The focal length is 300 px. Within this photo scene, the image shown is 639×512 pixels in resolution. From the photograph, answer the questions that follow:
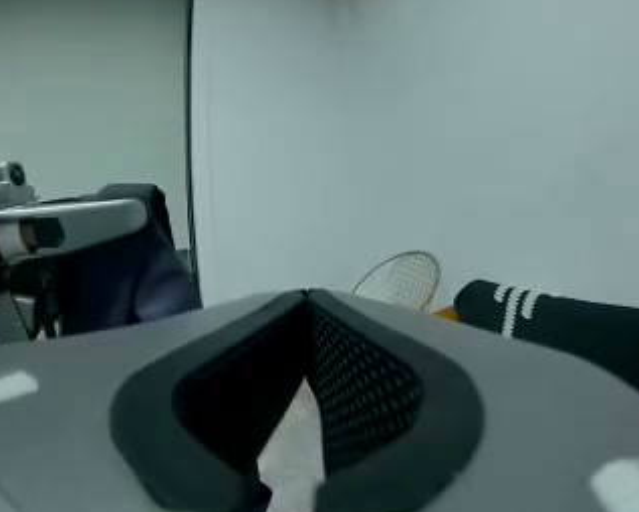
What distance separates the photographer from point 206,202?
169.0 cm

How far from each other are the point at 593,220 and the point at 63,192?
2.605 m

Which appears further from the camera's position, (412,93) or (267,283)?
(267,283)

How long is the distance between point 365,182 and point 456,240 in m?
0.740

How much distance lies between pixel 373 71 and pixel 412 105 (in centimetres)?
40.9

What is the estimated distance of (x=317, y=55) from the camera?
1.730 m

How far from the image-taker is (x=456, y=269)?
1.473m

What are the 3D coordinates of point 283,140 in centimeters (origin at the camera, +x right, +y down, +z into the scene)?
(-22.8, -70.3, 177.7)

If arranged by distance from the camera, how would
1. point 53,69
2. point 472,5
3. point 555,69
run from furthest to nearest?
point 53,69 > point 472,5 > point 555,69

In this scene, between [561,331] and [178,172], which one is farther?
[178,172]

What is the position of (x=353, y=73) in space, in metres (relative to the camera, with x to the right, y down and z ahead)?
(0.244, -1.215, 1.798)

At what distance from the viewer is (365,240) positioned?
2.062m

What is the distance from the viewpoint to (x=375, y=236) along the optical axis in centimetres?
196.7

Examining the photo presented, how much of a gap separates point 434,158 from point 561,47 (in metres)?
0.774

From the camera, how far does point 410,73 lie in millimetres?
1403

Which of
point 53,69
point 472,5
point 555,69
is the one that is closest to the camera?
point 555,69

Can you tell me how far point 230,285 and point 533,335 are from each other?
1535 millimetres

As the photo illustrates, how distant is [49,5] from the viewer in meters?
1.121

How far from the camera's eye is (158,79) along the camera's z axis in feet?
5.132

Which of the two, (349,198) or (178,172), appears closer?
(178,172)

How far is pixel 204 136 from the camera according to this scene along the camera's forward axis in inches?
62.72

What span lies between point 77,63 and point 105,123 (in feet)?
1.507

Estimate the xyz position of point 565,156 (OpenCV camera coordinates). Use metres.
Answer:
(0.895, -0.292, 0.892)
